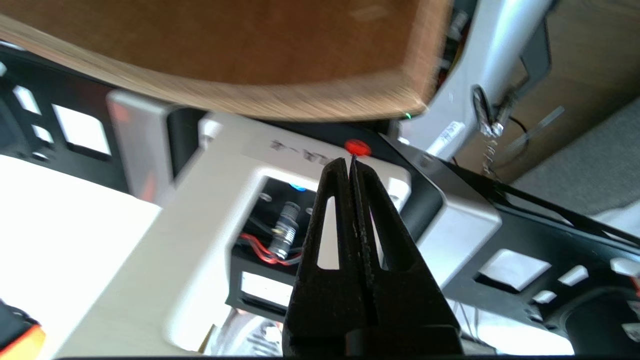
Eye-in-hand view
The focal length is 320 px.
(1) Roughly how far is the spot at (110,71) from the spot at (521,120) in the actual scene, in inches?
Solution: 40.9 inches
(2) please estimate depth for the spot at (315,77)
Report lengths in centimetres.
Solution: 13.3 centimetres
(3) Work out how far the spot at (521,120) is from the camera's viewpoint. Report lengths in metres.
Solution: 0.927 metres
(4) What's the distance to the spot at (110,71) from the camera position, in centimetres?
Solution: 15.9 centimetres
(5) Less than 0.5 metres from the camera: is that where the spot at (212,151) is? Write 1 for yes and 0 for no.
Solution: 1
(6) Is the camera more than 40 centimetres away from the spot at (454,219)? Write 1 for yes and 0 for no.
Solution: 0
